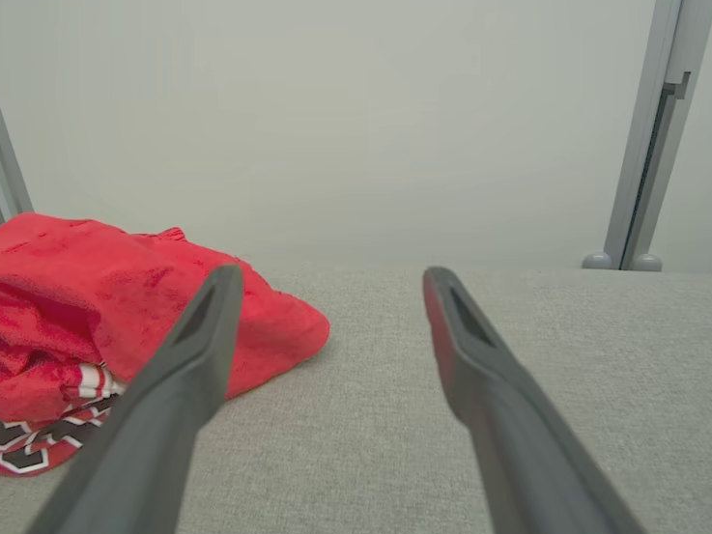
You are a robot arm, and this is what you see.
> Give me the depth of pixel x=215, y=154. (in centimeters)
About 73.9 centimeters
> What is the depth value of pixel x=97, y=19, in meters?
About 0.659 meters
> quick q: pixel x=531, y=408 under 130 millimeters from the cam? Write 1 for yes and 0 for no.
1
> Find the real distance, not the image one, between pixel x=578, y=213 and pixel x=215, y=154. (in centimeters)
About 56.0 centimeters
